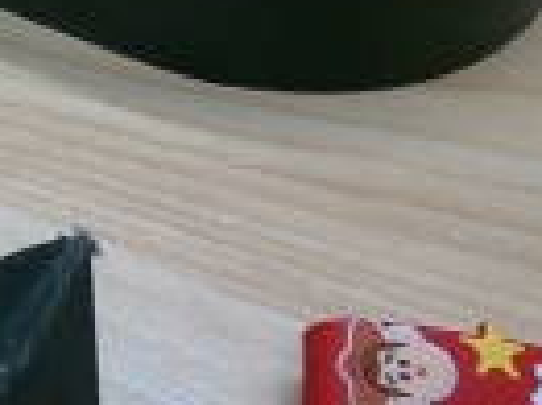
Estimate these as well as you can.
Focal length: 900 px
the spot at pixel [221, 250] depth value (m)	0.16
the spot at pixel [328, 105] depth value (m)	0.19
the spot at pixel [349, 386] depth value (m)	0.13
the spot at pixel [68, 216] depth value (m)	0.16
